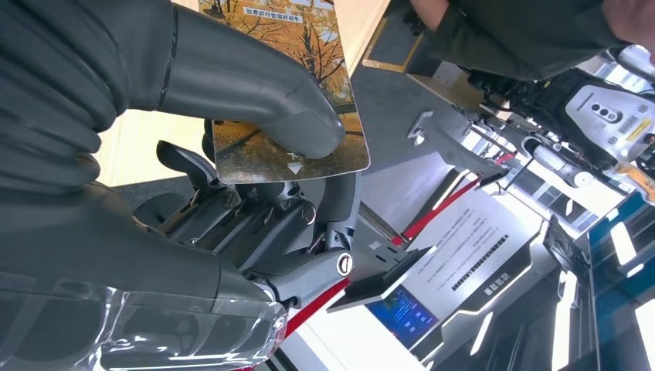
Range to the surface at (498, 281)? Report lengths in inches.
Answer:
239.1 in
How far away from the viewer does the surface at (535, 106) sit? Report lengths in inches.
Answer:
69.5 in
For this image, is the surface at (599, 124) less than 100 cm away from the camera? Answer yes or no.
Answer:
no
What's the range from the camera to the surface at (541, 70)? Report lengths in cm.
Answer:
81.1 cm
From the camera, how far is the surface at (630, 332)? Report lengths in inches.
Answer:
104.4 in
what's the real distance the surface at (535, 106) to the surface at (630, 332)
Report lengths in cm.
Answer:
225.5 cm
